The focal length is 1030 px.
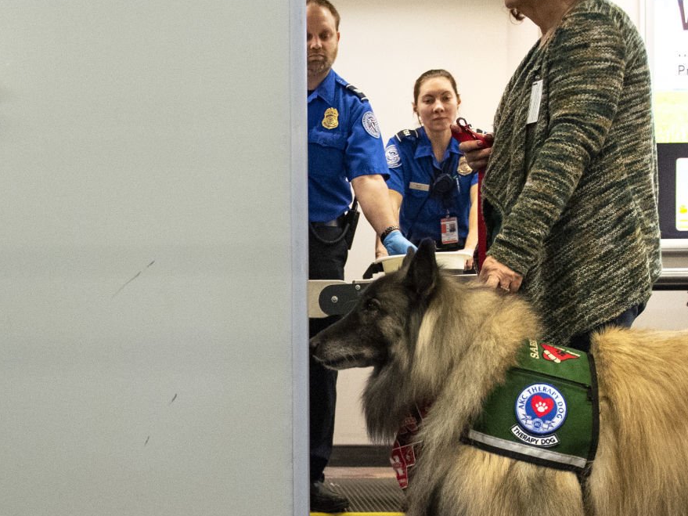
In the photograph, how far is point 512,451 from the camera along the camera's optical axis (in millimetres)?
2145

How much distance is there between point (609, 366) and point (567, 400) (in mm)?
176

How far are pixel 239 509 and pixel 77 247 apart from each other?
62cm

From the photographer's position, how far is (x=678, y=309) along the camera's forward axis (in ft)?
16.2

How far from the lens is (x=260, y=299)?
2052 mm

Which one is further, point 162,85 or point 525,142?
point 525,142

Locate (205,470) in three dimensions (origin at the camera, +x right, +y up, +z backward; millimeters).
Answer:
(-279, -428, -2036)

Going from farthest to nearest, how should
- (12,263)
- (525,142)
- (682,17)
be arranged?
1. (682,17)
2. (525,142)
3. (12,263)

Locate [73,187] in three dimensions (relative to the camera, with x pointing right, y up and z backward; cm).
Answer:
(-54, 14, -203)

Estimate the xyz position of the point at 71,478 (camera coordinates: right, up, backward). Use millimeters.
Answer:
(-550, -444, -2023)

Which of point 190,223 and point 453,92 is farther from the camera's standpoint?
point 453,92

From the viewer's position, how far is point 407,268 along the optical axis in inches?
88.3

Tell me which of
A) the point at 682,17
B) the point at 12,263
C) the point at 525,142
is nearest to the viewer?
the point at 12,263

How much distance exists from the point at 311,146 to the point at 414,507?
2.09 m

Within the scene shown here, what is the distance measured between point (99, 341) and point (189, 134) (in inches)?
17.9

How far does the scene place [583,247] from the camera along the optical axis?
2.40 m

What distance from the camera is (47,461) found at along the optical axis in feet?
6.63

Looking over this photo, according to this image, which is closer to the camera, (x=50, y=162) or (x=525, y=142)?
(x=50, y=162)

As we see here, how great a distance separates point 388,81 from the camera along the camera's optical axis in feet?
18.9

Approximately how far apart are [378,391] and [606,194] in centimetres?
69

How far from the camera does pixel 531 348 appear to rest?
7.31ft

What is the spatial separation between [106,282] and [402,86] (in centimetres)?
395

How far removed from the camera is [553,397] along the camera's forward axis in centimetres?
215
